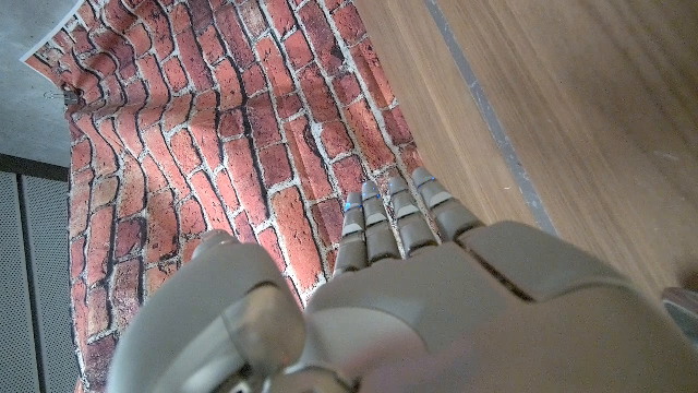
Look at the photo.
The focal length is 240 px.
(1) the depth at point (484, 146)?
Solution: approx. 25.4 centimetres
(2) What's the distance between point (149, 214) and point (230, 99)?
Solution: approx. 32.6 centimetres
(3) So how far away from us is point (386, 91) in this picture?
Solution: approx. 55.2 centimetres
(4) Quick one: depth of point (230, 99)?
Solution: approx. 63.0 centimetres
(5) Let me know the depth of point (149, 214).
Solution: approx. 58.7 centimetres
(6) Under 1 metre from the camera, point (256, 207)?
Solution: yep
